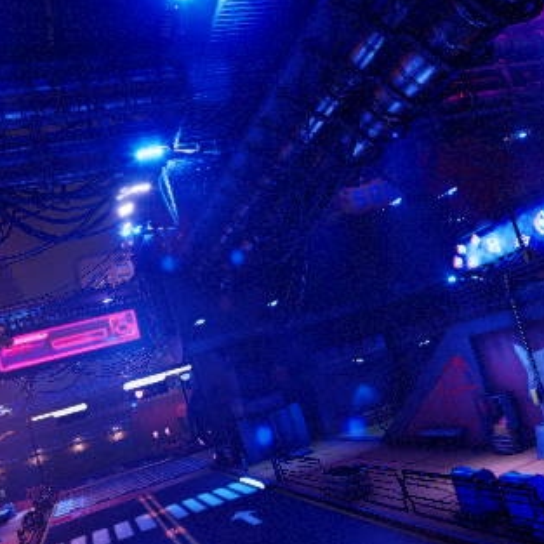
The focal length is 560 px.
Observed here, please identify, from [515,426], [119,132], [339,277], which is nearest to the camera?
[515,426]

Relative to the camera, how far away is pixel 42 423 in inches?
2776

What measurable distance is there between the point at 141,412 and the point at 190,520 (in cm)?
5107

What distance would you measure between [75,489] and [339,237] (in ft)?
106

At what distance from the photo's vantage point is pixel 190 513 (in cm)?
2388

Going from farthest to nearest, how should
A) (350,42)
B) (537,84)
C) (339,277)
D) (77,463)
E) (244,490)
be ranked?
(77,463), (339,277), (537,84), (244,490), (350,42)

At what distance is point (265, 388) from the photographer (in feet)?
112

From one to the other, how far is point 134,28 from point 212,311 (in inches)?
630

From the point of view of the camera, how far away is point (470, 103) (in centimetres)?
2834

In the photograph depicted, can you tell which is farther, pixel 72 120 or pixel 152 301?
pixel 152 301

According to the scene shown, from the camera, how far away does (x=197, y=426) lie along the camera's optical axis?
5390 centimetres

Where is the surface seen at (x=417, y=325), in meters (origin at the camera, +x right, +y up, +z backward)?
(8.78, -3.44, -33.94)

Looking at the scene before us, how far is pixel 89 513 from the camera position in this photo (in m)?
31.7

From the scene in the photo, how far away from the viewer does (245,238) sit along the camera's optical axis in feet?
82.7

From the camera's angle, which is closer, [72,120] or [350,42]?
[350,42]

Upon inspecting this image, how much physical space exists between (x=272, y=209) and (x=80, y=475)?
51.0m

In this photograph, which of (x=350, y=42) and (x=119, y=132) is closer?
(x=350, y=42)

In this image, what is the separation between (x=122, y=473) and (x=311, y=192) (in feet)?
130

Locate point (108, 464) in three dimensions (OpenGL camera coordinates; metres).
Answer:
(-19.75, -23.40, -63.99)

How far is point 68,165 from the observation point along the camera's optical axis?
21.4 meters

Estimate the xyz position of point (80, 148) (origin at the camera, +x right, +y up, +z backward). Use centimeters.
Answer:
(-738, 461, -2172)

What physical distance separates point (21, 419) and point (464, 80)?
202 ft

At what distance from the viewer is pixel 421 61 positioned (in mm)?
13545
